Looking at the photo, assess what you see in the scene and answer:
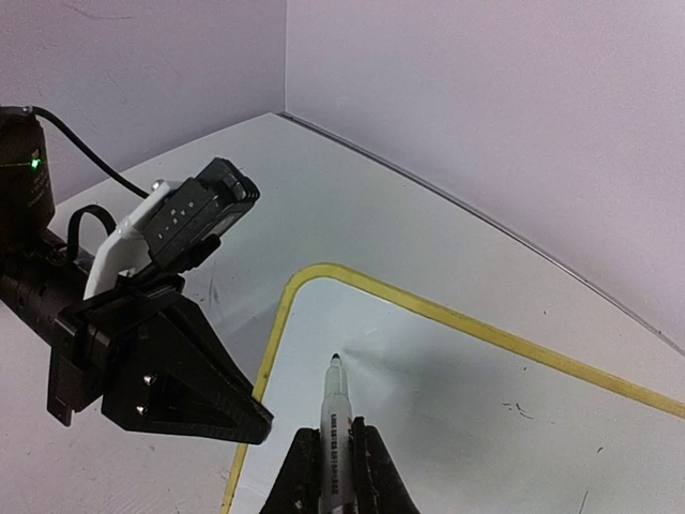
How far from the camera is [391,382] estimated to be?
15.0 centimetres

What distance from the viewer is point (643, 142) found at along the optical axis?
326mm

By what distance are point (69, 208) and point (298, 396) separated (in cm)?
53.2

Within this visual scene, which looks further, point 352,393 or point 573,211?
point 573,211

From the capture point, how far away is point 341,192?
540mm

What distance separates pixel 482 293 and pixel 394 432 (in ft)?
1.001

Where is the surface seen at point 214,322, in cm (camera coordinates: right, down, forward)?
(-12.3, 6.7, 36.2)

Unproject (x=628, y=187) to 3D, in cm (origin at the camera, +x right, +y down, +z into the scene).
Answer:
(38.1, -9.0, 36.6)

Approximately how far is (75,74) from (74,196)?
7.91 inches

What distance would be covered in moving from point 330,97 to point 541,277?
0.499 metres

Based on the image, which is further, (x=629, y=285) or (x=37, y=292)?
(x=629, y=285)

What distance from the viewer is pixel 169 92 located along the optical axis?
0.560m

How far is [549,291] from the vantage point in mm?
425

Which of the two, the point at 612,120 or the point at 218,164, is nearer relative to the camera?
the point at 218,164

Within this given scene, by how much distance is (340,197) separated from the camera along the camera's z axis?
0.532 metres

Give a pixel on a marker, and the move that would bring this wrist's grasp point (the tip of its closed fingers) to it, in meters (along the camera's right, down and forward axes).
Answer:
(337, 412), offset (-0.001, -0.007, 0.006)

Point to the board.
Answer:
(460, 396)

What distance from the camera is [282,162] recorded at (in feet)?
1.950

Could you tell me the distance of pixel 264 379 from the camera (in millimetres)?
171
